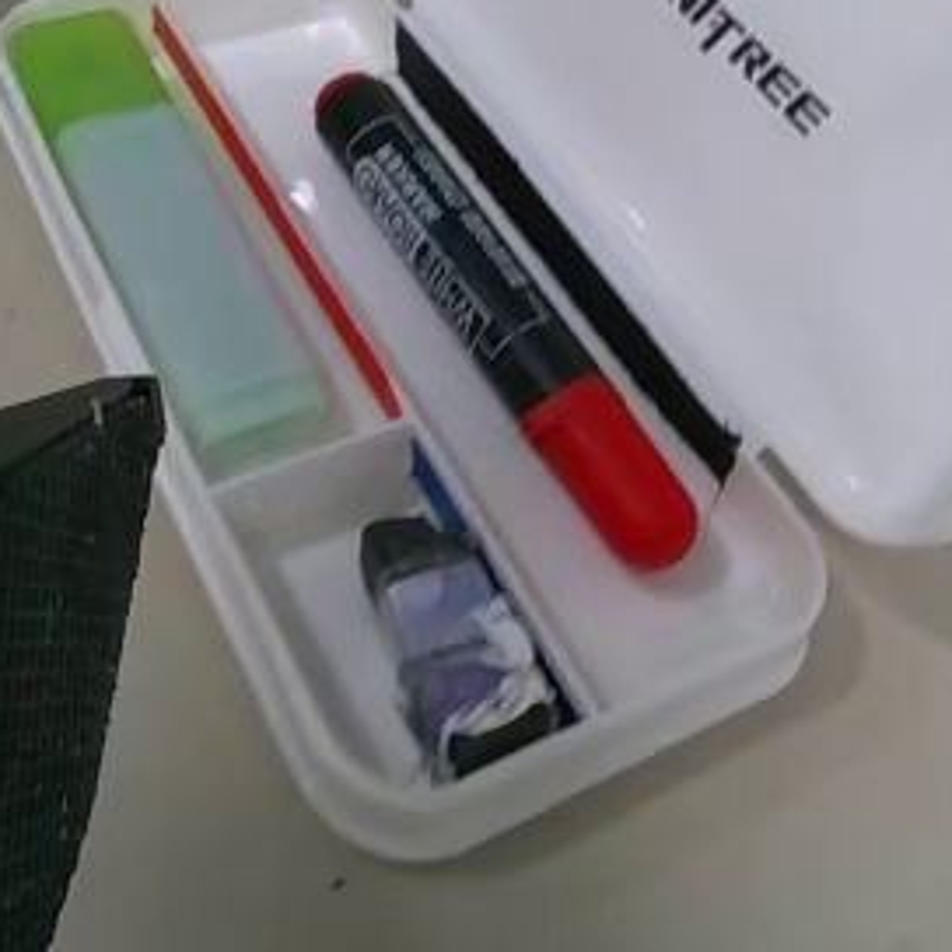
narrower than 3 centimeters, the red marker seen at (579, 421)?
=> yes
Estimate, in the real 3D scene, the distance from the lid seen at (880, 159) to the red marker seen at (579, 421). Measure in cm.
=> roughly 7.0 centimeters
